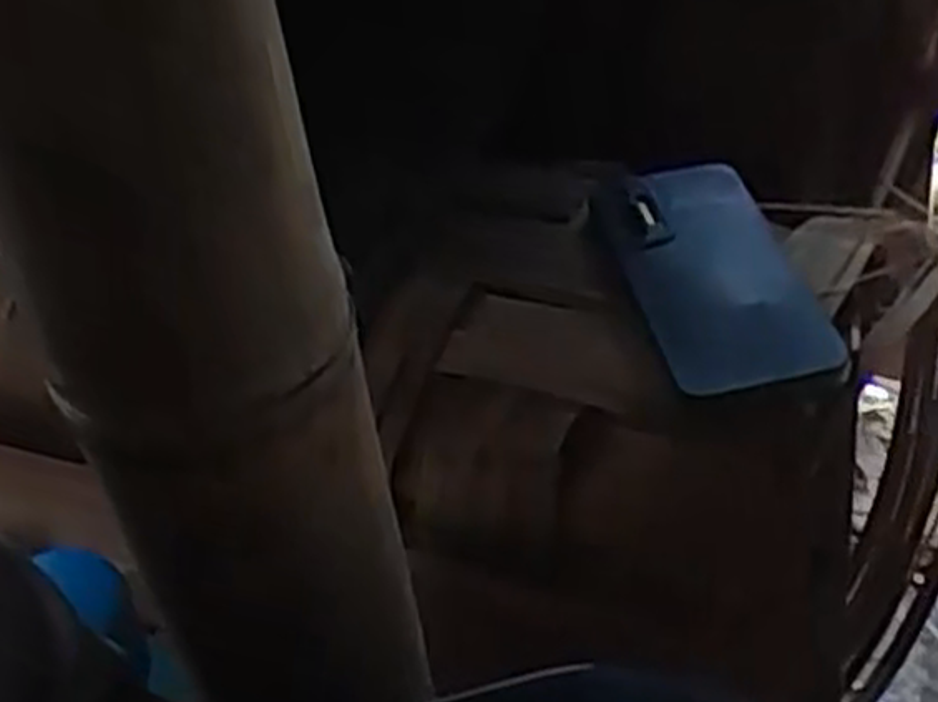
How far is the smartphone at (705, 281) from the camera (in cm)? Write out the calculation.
Edges: (662, 171), (771, 384)
Physical span across the line of sight ≈ 10.8 cm
Apparent span = √((771 − 662)² + (384 − 171)²) = 239 px
Focal length ≈ 1270 px
Depth = focal length × physical span / apparent span = 1270 × 10.8 / 239 = 57.4 cm
